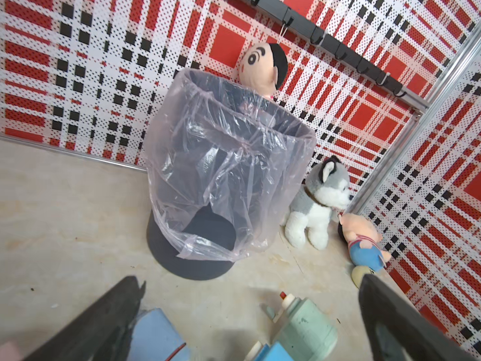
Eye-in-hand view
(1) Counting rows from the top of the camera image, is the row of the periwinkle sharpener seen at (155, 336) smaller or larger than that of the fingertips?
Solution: The row number is larger for the periwinkle sharpener seen at (155, 336).
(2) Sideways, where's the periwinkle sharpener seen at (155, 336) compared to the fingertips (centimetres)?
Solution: Best guess: 9.3 cm left.
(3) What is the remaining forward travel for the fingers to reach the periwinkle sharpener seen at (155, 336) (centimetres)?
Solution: Roughly 6.6 cm ahead of the tips.
